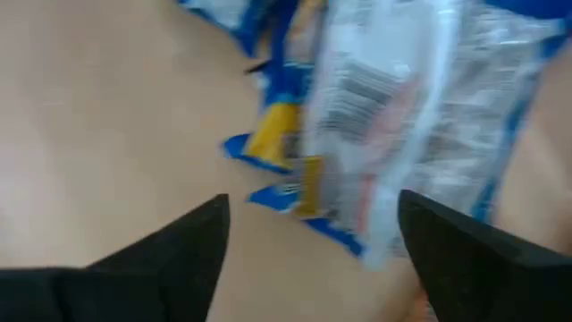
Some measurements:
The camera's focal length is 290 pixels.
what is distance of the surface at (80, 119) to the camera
approx. 18.3 cm
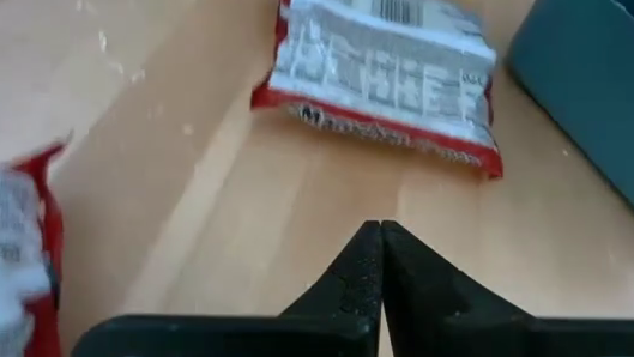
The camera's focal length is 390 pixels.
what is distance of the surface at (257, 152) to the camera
approx. 19.0 cm
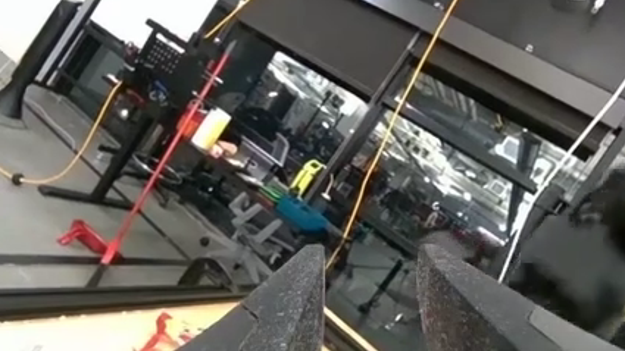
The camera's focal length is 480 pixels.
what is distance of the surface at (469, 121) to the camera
approx. 338.7 cm
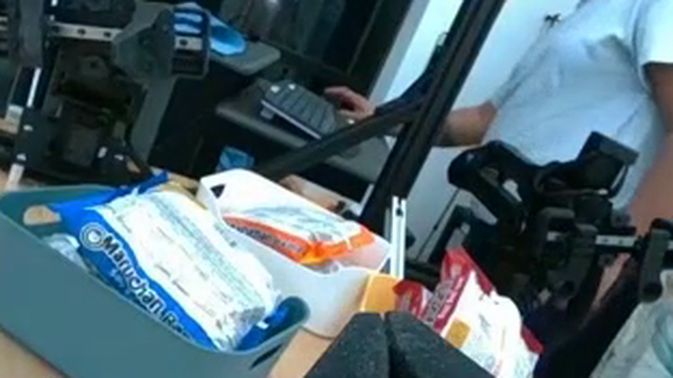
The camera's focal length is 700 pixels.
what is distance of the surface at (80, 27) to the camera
approx. 56.3 cm
